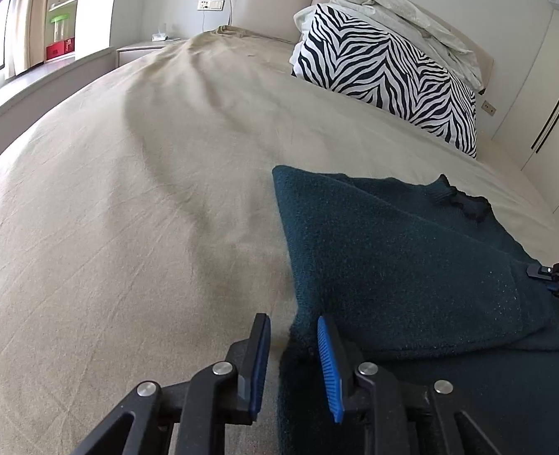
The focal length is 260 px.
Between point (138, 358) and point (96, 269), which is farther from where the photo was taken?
point (96, 269)

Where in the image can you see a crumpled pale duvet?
(406, 12)

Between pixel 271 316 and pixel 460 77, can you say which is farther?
pixel 460 77

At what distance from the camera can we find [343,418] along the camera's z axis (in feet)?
0.185

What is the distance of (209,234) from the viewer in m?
0.158

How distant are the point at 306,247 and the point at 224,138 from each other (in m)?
0.162

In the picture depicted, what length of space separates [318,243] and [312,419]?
95mm

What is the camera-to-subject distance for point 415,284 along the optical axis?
14.3 cm

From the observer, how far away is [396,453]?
3.5 cm

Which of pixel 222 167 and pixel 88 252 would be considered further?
pixel 222 167

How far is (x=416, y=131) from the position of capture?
0.512 m

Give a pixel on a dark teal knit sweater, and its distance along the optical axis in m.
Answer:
(398, 265), 0.149 m

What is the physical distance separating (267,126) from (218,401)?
0.287 metres

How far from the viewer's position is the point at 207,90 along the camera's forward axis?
1.125ft

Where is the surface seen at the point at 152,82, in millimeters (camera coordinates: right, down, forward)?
(-211, -245, 336)

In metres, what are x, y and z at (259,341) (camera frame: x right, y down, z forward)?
(-0.008, 0.043, 0.090)

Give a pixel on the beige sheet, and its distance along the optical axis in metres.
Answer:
(124, 215), 0.148 metres

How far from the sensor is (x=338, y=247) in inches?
5.81

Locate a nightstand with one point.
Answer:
[140,49]

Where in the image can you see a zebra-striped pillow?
[385,78]

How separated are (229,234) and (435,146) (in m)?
0.527

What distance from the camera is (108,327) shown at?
3.90 inches
